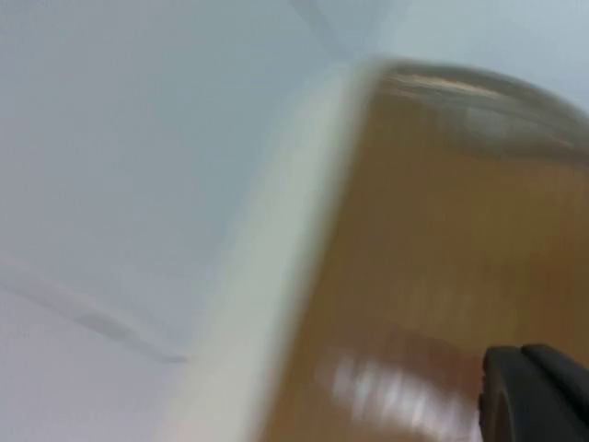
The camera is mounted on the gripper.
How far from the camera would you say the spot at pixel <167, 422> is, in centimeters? ~55.4 centimeters
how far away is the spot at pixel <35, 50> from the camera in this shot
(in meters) ~0.416 meters
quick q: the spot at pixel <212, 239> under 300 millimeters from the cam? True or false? false
